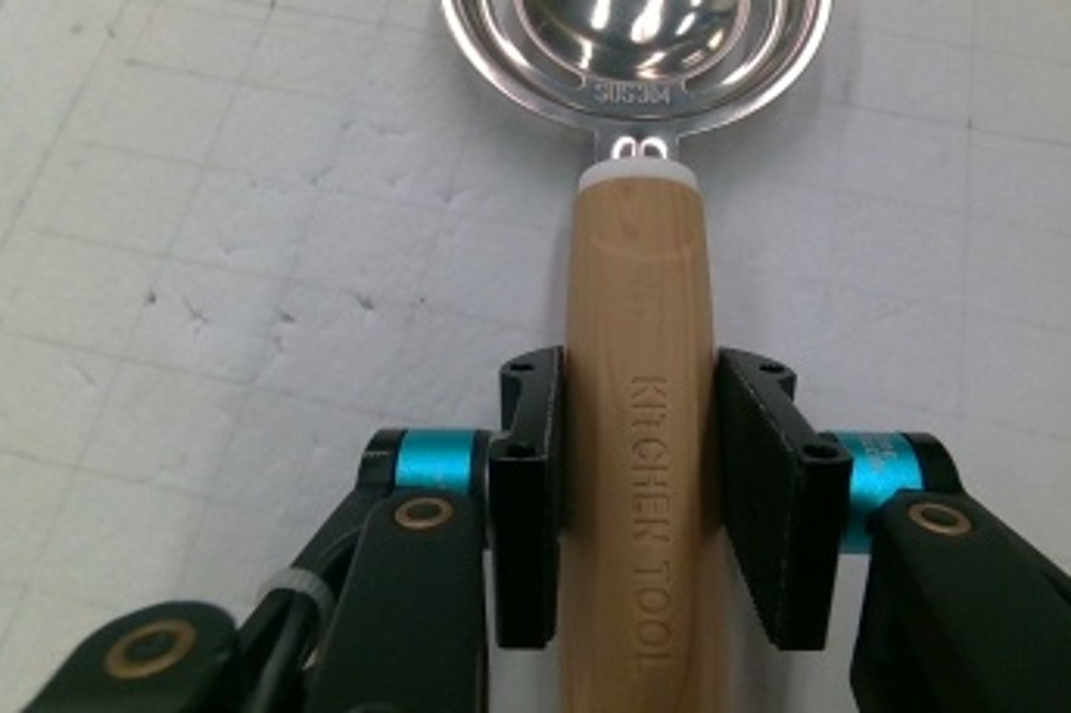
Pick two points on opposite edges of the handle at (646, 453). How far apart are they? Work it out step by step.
True size ≈ 1.8 cm
Opposite edges: (571, 453), (714, 453)
Size in pixels = 714 - 571 = 143 px
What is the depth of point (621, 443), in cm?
8.3
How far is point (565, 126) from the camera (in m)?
0.12
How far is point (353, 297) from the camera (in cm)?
12.1
